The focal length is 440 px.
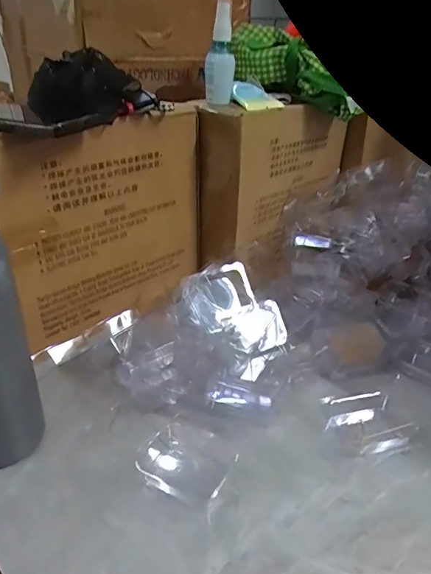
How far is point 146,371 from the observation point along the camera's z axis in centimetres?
51.3

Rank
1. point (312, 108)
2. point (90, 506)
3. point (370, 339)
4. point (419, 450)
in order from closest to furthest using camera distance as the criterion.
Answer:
1. point (90, 506)
2. point (419, 450)
3. point (370, 339)
4. point (312, 108)

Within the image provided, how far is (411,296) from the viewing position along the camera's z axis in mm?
661

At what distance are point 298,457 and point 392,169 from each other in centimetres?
56.4

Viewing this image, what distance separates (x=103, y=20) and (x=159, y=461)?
62.9cm

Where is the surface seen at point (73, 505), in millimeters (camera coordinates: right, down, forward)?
(-124, 191, 387)

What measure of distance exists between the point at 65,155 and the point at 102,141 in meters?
0.045

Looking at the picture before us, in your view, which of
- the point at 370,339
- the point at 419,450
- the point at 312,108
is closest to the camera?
the point at 419,450

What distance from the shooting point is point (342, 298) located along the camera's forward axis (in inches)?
25.57

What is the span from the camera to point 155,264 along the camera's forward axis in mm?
621

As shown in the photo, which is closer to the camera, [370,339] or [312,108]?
[370,339]

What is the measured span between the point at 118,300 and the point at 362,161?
47.3cm

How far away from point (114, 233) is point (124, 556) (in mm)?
348

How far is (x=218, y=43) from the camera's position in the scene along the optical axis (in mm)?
569

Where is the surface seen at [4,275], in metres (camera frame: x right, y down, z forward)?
(-0.171, -0.009, 0.359)

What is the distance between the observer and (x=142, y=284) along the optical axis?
0.613 m

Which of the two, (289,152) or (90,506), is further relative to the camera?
(289,152)

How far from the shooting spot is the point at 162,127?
0.539m

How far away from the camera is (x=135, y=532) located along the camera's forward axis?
36.7 cm

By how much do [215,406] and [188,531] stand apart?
0.437ft

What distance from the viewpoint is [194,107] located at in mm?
567

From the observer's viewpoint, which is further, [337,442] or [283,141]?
[283,141]

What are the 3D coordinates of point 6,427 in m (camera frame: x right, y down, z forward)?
(-0.200, 0.135, 0.423)
